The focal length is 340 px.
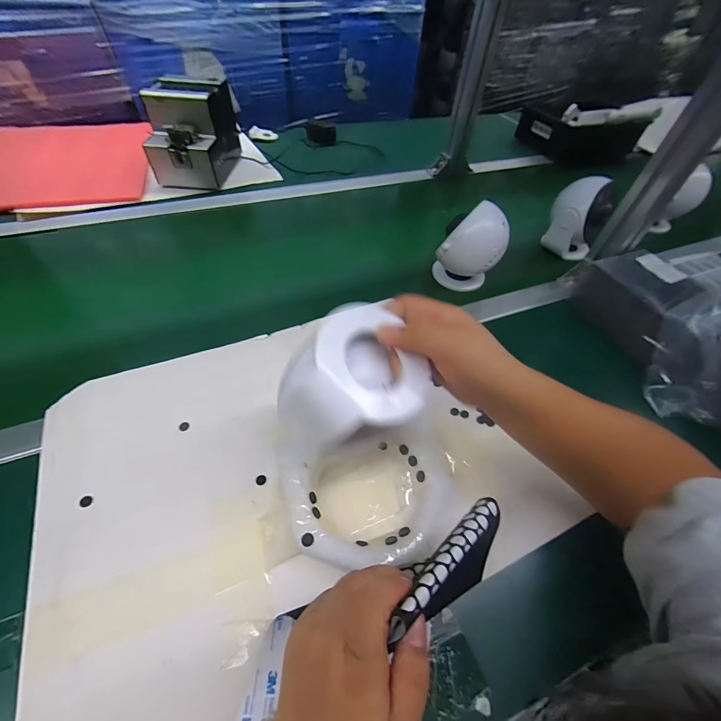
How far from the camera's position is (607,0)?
1233 millimetres

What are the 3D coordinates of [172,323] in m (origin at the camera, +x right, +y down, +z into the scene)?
(-0.673, -0.132, 1.211)

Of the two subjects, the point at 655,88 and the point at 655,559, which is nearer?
the point at 655,559

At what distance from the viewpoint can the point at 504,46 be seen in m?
1.20

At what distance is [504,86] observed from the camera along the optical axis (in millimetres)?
1302

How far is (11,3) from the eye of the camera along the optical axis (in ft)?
2.23

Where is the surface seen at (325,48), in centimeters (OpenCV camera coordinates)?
(-9.8, -86.7, 94.0)

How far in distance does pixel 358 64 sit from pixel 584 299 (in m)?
0.98

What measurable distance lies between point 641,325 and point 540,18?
1423 mm

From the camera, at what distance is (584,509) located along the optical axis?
31.6 centimetres

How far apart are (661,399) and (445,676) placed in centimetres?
40.3

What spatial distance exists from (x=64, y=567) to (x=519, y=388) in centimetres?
39.7

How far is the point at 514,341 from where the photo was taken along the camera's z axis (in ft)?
2.03

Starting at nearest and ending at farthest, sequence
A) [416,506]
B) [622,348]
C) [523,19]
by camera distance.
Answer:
[416,506] < [622,348] < [523,19]

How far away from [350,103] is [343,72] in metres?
0.08

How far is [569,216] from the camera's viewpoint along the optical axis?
0.59m

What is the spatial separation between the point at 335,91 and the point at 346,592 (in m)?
1.26

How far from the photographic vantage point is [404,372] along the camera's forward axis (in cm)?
24.4

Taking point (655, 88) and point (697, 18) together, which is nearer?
point (697, 18)

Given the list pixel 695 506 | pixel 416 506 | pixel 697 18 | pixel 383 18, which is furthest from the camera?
pixel 697 18

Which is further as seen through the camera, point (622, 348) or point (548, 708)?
point (622, 348)

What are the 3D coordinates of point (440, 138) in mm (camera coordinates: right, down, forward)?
(188, -517, 791)

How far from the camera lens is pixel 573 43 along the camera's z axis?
1218 millimetres
